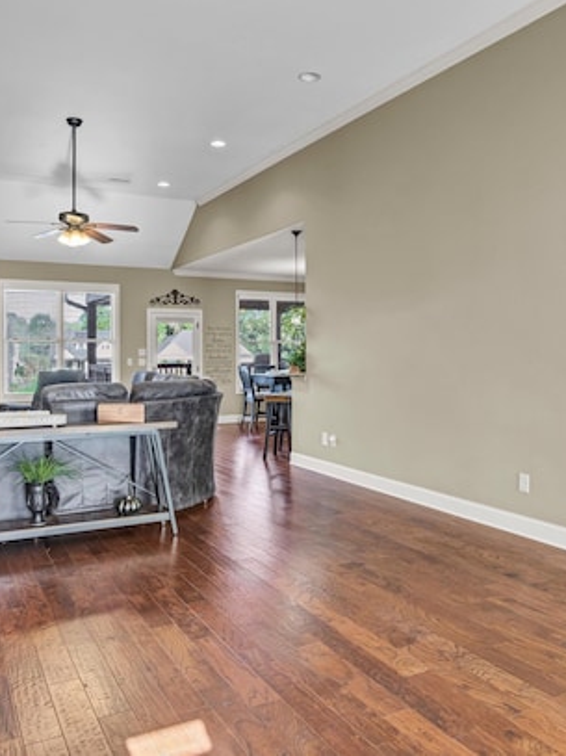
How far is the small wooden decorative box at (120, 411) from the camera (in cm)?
432.8
